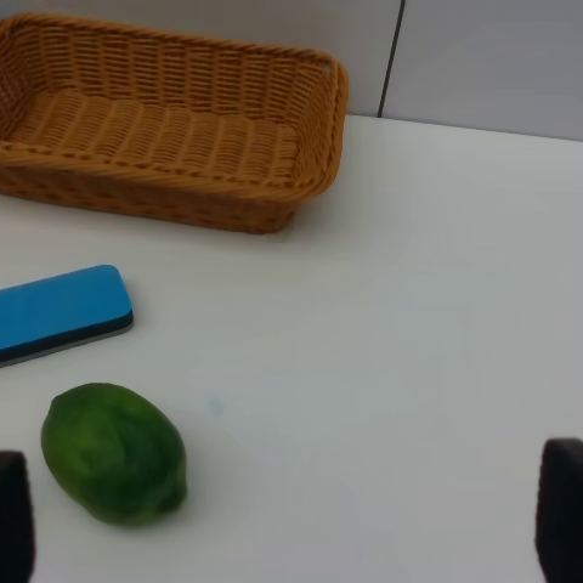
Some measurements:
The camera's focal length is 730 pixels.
### Which piece, right or left, would the green fruit at (114, 454) land in if the picture were sliced top to bottom at a point between the blue eraser and the green fruit at (114, 454)?
right

### If the green fruit at (114, 454) were nudged toward the picture's centre line, which way would it travel, right or left?
right

### Picture a shutter sliding down over the image from the top. Which gets covered first: the blue eraser or the green fruit at (114, 454)?
the blue eraser

### If the robot turns its camera a little to the left, does the blue eraser move toward the middle of the view?
yes

### Calling sorted(objects, key=lambda o: o.y) on pixel coordinates with y pointing down, which is last, the blue eraser or the green fruit at (114, 454)?
the green fruit

